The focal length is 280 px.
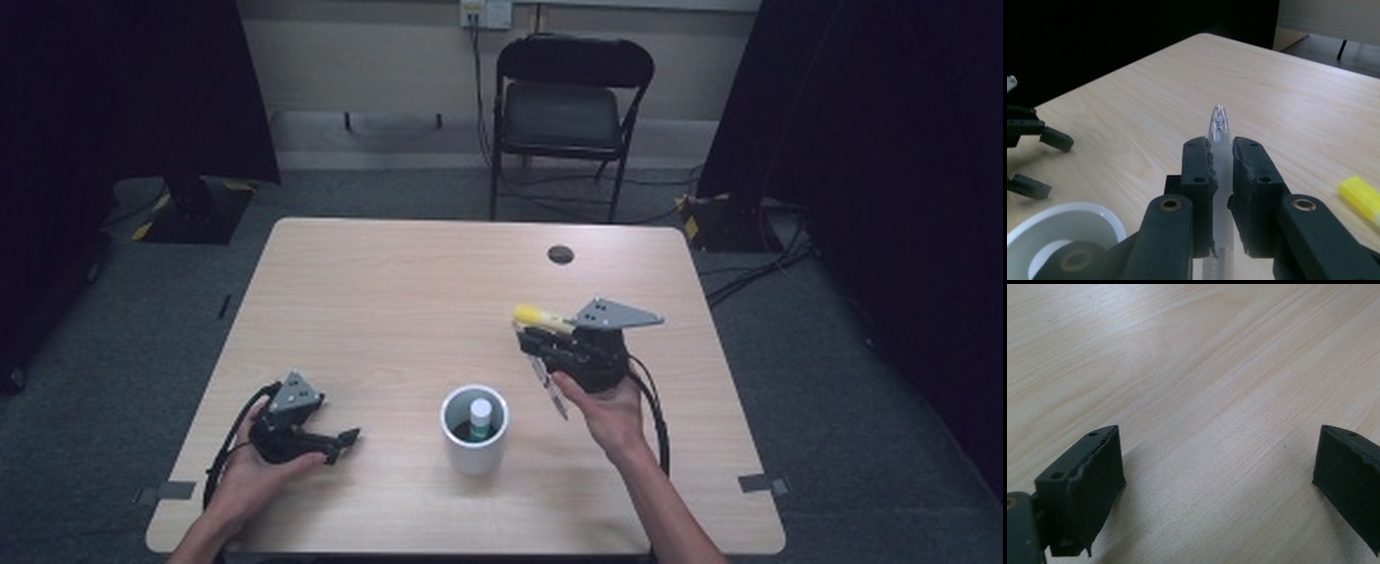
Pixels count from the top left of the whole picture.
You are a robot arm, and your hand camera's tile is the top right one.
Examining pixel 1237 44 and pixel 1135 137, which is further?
pixel 1237 44

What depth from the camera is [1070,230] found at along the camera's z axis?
188 mm

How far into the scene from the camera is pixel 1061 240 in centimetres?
19.0

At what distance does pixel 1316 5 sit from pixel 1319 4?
1.8cm

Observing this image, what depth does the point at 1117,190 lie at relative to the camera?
0.316 meters

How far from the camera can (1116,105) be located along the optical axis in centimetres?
46.3

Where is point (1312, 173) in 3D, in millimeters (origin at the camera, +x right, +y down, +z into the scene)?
(126, 35, 292)

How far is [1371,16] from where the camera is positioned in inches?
54.17

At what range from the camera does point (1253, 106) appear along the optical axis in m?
0.401

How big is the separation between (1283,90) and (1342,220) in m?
0.231

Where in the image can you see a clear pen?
(1217,158)

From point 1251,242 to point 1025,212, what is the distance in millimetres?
316

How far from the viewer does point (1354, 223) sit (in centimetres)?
24.1

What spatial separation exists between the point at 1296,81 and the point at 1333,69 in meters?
0.069

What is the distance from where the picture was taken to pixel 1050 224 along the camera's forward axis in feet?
0.592

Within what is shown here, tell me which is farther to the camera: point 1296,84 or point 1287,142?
point 1296,84

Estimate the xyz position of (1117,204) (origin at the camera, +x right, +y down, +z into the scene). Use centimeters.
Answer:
(-8.3, 7.0, 30.1)

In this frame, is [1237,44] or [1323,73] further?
[1237,44]
